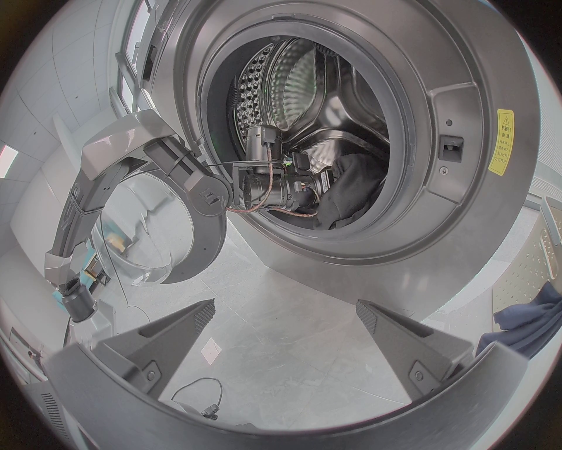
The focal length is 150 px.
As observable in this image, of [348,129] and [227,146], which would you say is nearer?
[227,146]

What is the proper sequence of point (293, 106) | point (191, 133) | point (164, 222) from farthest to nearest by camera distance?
point (293, 106) > point (164, 222) > point (191, 133)

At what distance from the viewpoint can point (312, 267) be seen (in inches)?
14.71

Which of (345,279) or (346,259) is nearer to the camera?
(346,259)

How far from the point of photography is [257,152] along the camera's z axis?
206 millimetres

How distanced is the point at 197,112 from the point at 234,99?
69mm

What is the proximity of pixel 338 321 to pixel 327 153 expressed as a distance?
1.707 ft

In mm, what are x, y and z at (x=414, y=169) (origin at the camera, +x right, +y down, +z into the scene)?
(122, -51, 107)

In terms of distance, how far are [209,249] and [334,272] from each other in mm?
330

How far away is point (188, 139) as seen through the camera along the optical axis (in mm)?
280

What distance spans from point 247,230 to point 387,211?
377mm

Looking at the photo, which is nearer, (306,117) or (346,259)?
(346,259)

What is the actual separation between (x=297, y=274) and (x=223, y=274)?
1.434 feet

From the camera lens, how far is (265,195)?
0.682 ft

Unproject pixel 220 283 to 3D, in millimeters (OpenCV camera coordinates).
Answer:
(-302, 290, 695)

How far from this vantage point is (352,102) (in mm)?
285

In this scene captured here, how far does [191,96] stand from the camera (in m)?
0.187

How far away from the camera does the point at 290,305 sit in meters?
0.504

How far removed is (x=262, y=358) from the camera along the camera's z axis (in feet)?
1.283

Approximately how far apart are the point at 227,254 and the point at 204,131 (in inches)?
28.10

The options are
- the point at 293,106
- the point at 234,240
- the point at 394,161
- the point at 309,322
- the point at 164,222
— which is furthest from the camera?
the point at 234,240

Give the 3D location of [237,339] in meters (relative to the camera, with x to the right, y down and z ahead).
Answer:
(-0.161, 0.421, 0.464)

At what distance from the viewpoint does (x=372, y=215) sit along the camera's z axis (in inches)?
6.77
